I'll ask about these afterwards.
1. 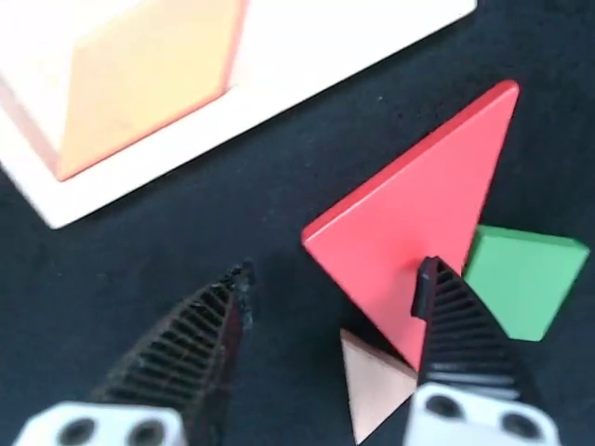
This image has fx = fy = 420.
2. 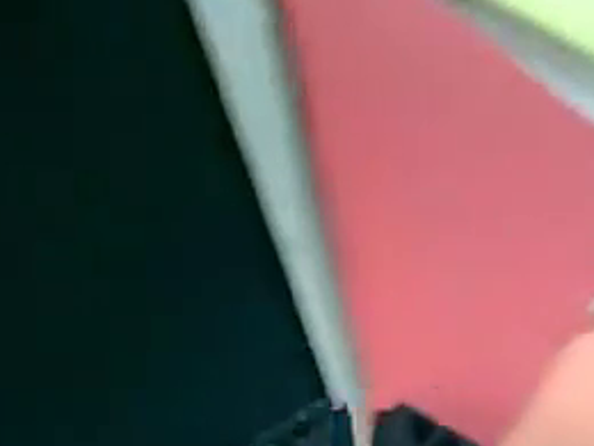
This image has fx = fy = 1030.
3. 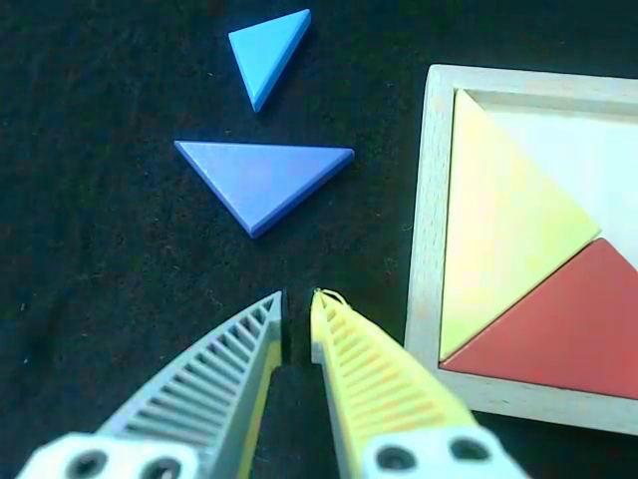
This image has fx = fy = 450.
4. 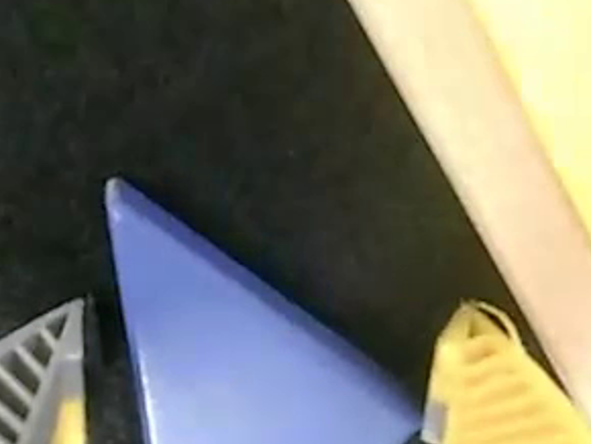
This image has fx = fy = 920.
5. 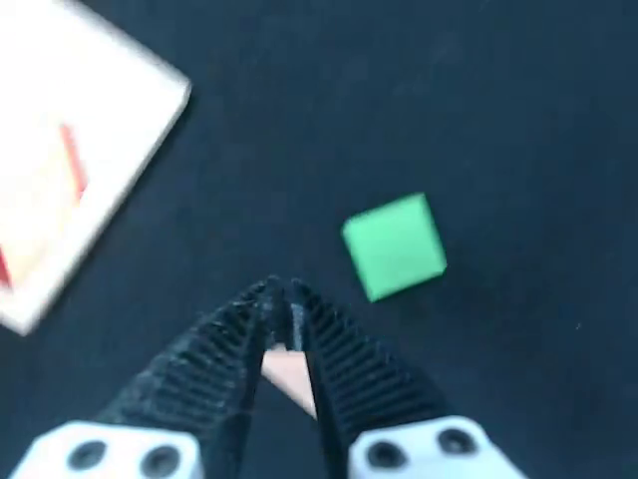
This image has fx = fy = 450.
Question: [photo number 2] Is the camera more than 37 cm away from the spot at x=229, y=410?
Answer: No

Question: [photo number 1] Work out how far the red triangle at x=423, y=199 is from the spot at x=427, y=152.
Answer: 1.3 cm

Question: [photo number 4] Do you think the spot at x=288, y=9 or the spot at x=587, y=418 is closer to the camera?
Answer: The spot at x=288, y=9

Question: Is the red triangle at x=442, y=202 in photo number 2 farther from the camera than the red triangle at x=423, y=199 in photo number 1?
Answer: Yes

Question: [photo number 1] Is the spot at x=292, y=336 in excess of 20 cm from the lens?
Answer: No

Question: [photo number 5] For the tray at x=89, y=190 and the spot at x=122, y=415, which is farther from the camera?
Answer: The tray at x=89, y=190

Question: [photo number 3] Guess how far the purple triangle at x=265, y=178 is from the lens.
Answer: 15.7 cm

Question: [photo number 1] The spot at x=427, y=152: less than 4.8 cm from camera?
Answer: No

